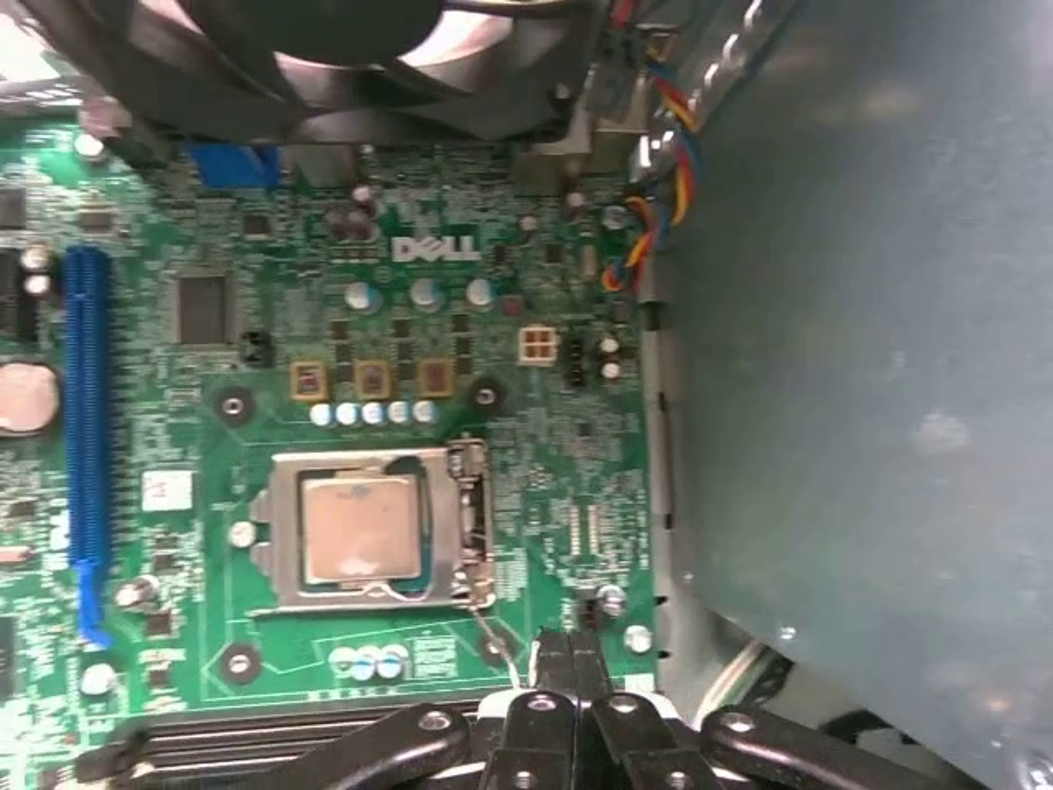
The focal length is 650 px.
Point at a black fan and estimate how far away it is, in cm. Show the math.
Pixel: (214, 69)
Opposite edges: (84, 71), (586, 71)
Span in pixels = 586 − 84 = 502 px
Actual span ≈ 9.3 cm
Depth = focal length × actual span ÷ span in pixels = 650 × 9.3 ÷ 502 = 12.0 cm
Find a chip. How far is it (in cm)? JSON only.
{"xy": [371, 371], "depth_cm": 19.2}
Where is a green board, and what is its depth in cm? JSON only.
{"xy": [568, 445], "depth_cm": 20.2}
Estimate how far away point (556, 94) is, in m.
0.137
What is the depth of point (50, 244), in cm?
19.0
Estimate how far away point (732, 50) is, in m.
0.147
